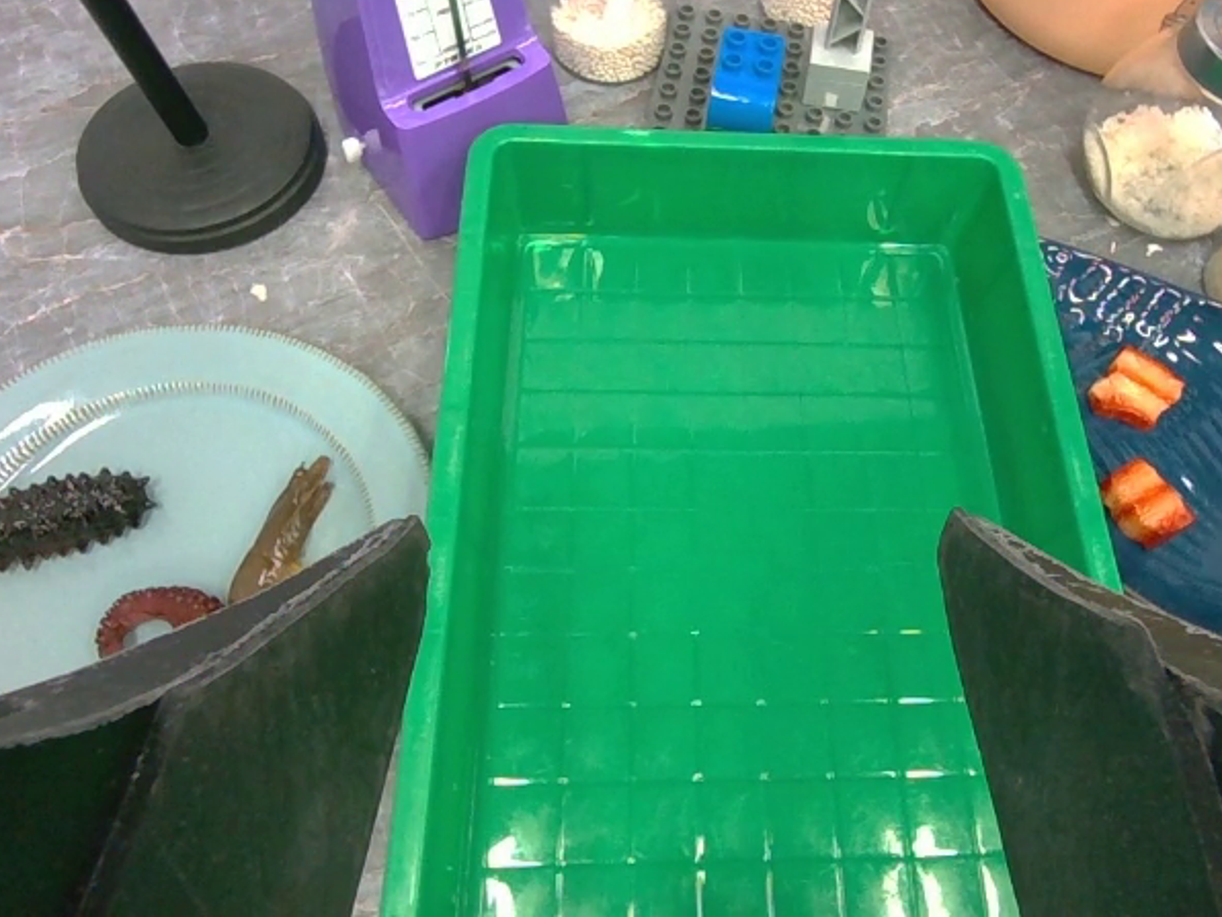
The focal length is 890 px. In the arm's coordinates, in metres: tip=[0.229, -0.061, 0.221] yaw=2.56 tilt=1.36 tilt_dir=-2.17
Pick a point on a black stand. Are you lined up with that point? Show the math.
Black stand: at (201, 142)
Going straight down, the gripper lands at: (658, 737)
Error right in the image ≈ -0.226 m
Error up in the image ≈ 0.271 m
Image right, in the arm's axes = (cos(yaw), sin(yaw)) = (cos(2.56), sin(2.56)) = (-0.836, 0.549)
Image up, in the arm's axes = (-sin(yaw), cos(yaw)) = (-0.549, -0.836)
Move = error right · image right + error up · image up = -0.226 · (-0.836, 0.549) + 0.271 · (-0.549, -0.836) = (0.040, -0.351) m
New position = tip + move = (0.229, -0.061) + (0.040, -0.351) = (0.269, -0.412) m
Length of the move = √(0.040² + (-0.351)²) = 0.353 m
Lined up (within 0.02 m)? 0.353 ≥ 0.02, so no
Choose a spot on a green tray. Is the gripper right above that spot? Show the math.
Green tray: at (757, 372)
Going straight down, the gripper lands at: (658, 737)
Error right in the image ≈ 0.044 m
Error up in the image ≈ 0.161 m
Image right, in the arm's axes = (cos(yaw), sin(yaw)) = (cos(2.56), sin(2.56)) = (-0.836, 0.549)
Image up, in the arm's axes = (-sin(yaw), cos(yaw)) = (-0.549, -0.836)
Move = error right · image right + error up · image up = 0.044 · (-0.836, 0.549) + 0.161 · (-0.549, -0.836) = (-0.125, -0.110) m
New position = tip + move = (0.229, -0.061) + (-0.125, -0.110) = (0.104, -0.171) m
Length of the move = √((-0.125)² + (-0.110)²) = 0.167 m
Lined up (within 0.02 m)? 0.167 ≥ 0.02, so no
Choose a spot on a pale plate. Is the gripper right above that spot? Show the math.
Pale plate: at (195, 405)
Going straight down, the gripper lands at: (658, 737)
Error right in the image ≈ -0.199 m
Error up in the image ≈ 0.132 m
Image right, in the arm's axes = (cos(yaw), sin(yaw)) = (cos(2.56), sin(2.56)) = (-0.836, 0.549)
Image up, in the arm's axes = (-sin(yaw), cos(yaw)) = (-0.549, -0.836)
Move = error right · image right + error up · image up = -0.199 · (-0.836, 0.549) + 0.132 · (-0.549, -0.836) = (0.094, -0.220) m
New position = tip + move = (0.229, -0.061) + (0.094, -0.220) = (0.323, -0.281) m
Length of the move = √(0.094² + (-0.220)²) = 0.239 m
Lined up (within 0.02 m)? 0.239 ≥ 0.02, so no
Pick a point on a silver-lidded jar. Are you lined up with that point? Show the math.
Silver-lidded jar: at (1204, 115)
Going straight down, the gripper lands at: (658, 737)
Error right in the image ≈ 0.247 m
Error up in the image ≈ 0.260 m
Image right, in the arm's axes = (cos(yaw), sin(yaw)) = (cos(2.56), sin(2.56)) = (-0.836, 0.549)
Image up, in the arm's axes = (-sin(yaw), cos(yaw)) = (-0.549, -0.836)
Move = error right · image right + error up · image up = 0.247 · (-0.836, 0.549) + 0.260 · (-0.549, -0.836) = (-0.349, -0.082) m
New position = tip + move = (0.229, -0.061) + (-0.349, -0.082) = (-0.120, -0.143) m
Length of the move = √((-0.349)² + (-0.082)²) = 0.359 m
Lined up (within 0.02 m)? 0.359 ≥ 0.02, so no
